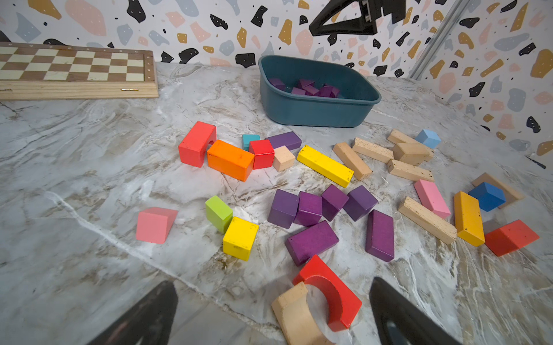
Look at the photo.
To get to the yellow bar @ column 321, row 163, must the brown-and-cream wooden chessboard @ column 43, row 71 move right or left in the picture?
Right.
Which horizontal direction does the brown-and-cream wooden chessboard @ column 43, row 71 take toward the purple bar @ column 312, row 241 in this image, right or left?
Right.
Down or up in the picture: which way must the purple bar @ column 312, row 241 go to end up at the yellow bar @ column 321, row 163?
Up.
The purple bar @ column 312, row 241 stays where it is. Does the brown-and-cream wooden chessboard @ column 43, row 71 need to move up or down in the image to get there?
Down.
